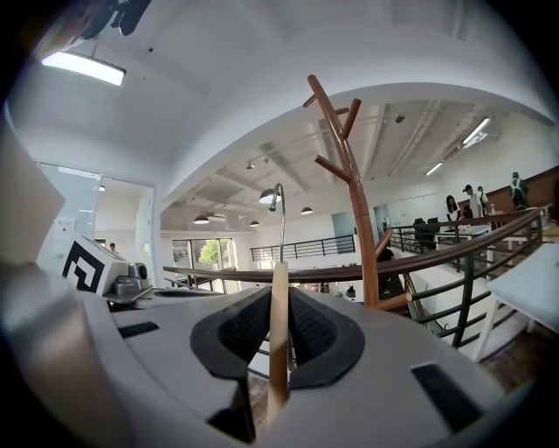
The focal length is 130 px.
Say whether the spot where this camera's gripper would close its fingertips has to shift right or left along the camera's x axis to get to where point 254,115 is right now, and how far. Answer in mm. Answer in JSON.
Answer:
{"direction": "left", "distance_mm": 270}

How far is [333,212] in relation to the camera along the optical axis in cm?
679.1

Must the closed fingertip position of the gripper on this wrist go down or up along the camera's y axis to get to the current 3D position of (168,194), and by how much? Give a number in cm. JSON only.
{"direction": "up", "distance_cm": 60.2}

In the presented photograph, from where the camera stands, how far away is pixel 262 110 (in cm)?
111.7

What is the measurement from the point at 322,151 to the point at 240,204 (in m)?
4.719

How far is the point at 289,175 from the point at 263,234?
4.458 meters

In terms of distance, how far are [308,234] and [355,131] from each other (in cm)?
541.3

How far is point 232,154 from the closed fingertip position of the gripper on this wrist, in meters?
1.687

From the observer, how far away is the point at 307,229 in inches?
292.29

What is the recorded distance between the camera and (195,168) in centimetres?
157.7

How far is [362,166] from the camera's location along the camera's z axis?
524.1 cm

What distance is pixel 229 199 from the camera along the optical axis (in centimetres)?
637.1

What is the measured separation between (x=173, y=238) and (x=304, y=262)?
22.943ft

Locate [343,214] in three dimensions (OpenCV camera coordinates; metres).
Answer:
(3.449, -0.483, 6.858)

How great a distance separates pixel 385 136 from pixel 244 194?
616.6cm

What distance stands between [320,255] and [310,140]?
227.50 inches

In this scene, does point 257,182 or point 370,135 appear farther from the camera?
point 257,182

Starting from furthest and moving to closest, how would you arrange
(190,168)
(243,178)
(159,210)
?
1. (243,178)
2. (159,210)
3. (190,168)

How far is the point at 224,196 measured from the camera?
5970mm

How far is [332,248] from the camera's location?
7.007 metres

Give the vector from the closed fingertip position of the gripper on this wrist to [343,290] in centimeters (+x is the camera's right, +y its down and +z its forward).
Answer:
(346.7, 360.8, 634.6)

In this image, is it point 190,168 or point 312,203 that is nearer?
point 190,168

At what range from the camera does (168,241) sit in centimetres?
494.4

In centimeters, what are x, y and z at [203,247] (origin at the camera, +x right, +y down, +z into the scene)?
(-433.8, 131.4, 670.5)

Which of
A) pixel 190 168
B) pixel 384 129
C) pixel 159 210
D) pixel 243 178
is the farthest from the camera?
pixel 243 178

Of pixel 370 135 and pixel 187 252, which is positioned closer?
pixel 370 135

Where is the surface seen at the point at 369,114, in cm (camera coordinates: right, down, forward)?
(225.0, -276.7, 238.9)
